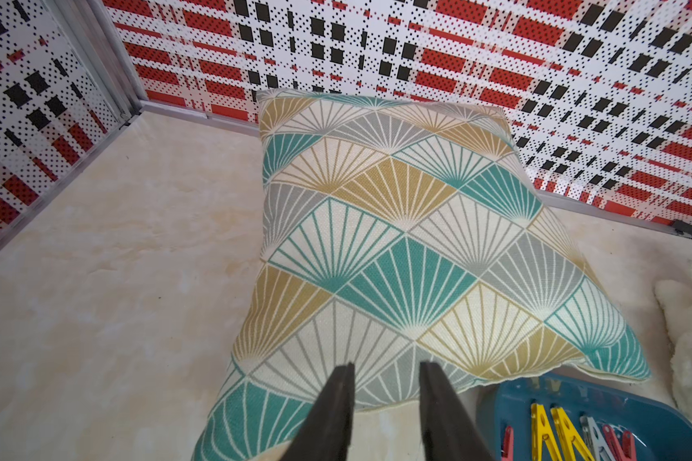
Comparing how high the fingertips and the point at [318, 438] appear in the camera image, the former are higher.
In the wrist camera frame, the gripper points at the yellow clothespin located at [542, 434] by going down.
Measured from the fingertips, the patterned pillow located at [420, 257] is 14 centimeters away.
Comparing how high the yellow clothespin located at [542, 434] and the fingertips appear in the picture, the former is lower.
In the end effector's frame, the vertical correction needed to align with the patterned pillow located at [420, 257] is 4 centimeters down.
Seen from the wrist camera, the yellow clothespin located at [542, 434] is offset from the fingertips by 18 centimeters right.
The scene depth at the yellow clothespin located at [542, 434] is 31 centimeters.
